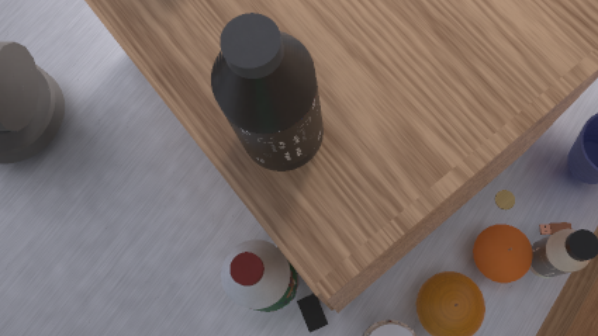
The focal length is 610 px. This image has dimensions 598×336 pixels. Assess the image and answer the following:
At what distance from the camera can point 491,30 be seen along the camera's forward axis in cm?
44.5

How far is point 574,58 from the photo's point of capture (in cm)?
43.4

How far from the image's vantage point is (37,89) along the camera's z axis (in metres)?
0.770

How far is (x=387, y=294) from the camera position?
28.67 inches

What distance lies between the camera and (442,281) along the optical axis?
667 mm

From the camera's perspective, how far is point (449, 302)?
652 mm

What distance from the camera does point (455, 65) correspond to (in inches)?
17.34

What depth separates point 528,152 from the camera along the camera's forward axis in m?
0.755
